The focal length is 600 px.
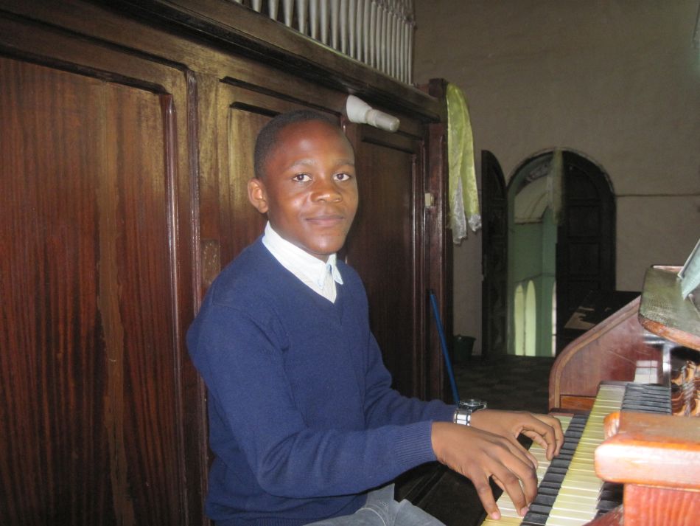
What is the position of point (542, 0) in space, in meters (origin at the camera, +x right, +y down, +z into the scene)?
(2.20, -2.99, 6.84)

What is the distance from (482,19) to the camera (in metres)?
7.14

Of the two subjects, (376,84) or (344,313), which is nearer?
(344,313)

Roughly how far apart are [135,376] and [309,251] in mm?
753

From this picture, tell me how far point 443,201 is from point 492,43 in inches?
156

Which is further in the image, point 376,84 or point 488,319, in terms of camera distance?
point 488,319

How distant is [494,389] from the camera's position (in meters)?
5.79

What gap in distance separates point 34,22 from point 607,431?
1555 mm

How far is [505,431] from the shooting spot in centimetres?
125

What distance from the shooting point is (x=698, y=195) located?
6.37m

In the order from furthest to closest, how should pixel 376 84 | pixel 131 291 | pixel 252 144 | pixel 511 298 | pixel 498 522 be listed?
pixel 511 298 > pixel 376 84 > pixel 252 144 > pixel 131 291 > pixel 498 522

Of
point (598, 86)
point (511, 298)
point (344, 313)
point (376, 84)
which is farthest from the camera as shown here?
point (511, 298)

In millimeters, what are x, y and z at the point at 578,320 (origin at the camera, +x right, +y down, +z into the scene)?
(1344, 339, 3535)

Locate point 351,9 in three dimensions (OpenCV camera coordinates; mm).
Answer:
(5, -1254, 2977)

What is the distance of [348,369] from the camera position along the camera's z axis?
1425mm

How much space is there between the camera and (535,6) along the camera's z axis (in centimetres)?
688

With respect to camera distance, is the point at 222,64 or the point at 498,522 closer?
the point at 498,522

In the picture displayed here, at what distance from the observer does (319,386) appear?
1.35 m

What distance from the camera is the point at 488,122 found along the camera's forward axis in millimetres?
7090

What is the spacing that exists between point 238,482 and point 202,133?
47.3 inches

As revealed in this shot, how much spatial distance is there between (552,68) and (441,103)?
3.62 metres

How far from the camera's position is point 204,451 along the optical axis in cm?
209

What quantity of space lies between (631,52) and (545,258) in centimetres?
594
